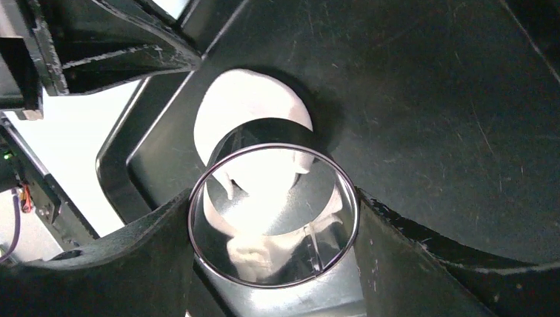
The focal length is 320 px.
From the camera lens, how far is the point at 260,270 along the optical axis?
0.462 feet

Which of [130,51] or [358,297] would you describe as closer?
[130,51]

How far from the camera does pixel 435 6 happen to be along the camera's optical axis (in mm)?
137

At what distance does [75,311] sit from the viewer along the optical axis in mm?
58

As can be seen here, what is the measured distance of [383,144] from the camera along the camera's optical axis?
17.2cm

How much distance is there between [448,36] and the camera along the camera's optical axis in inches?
5.45

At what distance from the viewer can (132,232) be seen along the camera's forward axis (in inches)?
3.58

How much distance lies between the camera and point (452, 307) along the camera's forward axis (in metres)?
0.063

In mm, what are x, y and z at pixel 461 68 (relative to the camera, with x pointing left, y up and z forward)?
(-80, 40, 140)

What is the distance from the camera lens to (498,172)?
147mm

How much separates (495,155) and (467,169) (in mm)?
13

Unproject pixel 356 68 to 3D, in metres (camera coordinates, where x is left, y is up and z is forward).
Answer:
(-0.039, 0.046, 0.164)

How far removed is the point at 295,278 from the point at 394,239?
0.057 metres

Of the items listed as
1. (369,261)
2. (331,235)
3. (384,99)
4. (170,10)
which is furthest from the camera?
(170,10)

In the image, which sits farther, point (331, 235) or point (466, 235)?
point (466, 235)

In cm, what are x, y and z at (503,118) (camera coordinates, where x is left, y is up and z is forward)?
(-9.7, 1.8, 13.9)

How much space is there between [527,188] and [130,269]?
0.163 m

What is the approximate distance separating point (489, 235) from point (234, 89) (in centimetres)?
16.3

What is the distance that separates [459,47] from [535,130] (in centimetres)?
4.7

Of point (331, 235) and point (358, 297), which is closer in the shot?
point (331, 235)

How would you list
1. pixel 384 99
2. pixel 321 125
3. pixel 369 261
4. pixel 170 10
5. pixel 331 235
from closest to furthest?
pixel 369 261 → pixel 331 235 → pixel 384 99 → pixel 321 125 → pixel 170 10

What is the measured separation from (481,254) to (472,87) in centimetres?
9.1

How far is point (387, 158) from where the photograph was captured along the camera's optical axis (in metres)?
0.173
